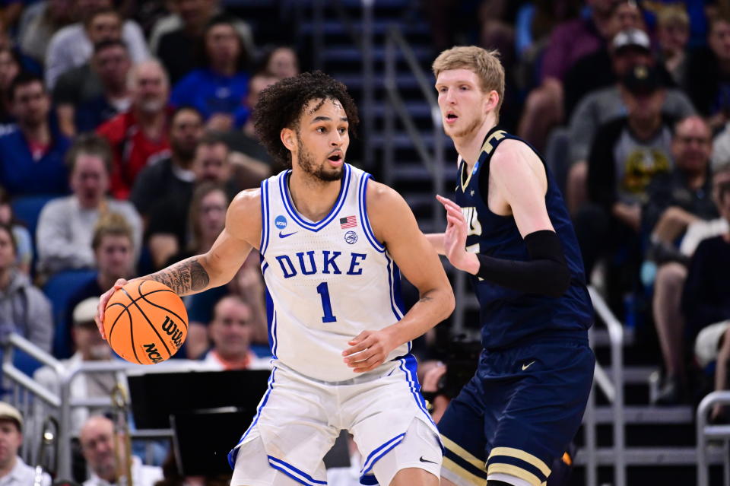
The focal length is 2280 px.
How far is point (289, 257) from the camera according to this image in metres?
8.97

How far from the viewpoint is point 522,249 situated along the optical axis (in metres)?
8.97

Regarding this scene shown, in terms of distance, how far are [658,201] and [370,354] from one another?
377 inches

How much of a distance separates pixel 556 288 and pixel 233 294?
29.4ft

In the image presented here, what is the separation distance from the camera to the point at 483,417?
926 cm

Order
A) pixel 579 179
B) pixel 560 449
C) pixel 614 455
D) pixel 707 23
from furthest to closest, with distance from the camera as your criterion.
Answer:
pixel 707 23 > pixel 579 179 > pixel 614 455 > pixel 560 449

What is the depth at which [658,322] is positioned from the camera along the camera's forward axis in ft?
54.9

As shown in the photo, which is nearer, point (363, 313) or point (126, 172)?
point (363, 313)

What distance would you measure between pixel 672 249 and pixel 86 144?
15.8 feet

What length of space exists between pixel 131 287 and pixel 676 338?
809 cm

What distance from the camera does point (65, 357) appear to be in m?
17.2

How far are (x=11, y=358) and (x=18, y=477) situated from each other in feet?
8.66

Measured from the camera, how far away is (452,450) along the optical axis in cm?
932

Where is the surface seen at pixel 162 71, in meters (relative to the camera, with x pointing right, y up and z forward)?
(-1.76, 1.49, 19.81)

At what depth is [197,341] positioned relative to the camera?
1655 centimetres

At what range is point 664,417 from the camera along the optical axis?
55.0 ft

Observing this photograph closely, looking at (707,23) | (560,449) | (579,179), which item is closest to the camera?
(560,449)

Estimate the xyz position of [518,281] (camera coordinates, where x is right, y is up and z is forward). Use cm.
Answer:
(57, -14, 845)

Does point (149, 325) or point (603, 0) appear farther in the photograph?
point (603, 0)

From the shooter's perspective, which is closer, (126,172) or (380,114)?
(126,172)

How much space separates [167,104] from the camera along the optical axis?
69.1ft

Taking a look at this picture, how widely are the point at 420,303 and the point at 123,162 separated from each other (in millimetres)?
11399

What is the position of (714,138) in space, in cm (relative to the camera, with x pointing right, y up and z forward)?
(301, 90, 1961)
